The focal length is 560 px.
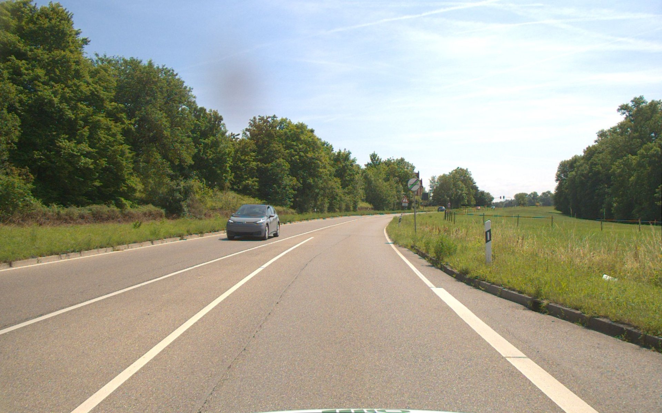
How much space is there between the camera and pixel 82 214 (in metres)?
29.4

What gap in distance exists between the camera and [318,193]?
78020mm

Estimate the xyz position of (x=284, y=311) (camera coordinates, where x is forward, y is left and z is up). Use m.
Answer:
(8.18, 0.75, -1.52)

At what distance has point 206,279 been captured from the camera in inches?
457

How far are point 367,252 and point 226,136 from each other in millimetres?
39335

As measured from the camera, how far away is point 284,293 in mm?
9882

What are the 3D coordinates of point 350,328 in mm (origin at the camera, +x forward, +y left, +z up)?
(7131, -186, -1534)

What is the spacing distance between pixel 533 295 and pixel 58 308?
7385mm

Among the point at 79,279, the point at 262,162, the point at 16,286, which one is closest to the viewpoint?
the point at 16,286

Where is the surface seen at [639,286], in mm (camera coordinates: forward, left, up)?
(8327, -4536, -1193)

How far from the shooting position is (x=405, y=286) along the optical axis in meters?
11.0

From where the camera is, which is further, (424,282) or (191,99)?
(191,99)

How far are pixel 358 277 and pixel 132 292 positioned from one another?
480 centimetres

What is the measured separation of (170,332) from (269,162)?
221ft

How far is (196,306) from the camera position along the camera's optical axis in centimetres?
855

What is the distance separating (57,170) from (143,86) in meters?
7.59

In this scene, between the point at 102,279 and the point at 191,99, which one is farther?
the point at 191,99

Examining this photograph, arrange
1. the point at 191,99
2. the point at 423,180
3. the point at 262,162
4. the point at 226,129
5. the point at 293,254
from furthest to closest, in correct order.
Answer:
the point at 262,162 → the point at 226,129 → the point at 191,99 → the point at 423,180 → the point at 293,254

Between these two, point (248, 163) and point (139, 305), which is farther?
point (248, 163)

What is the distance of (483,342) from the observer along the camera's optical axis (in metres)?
6.38

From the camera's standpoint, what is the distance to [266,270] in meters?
13.3

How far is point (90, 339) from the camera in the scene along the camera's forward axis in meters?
6.33

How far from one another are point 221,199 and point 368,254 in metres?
33.1
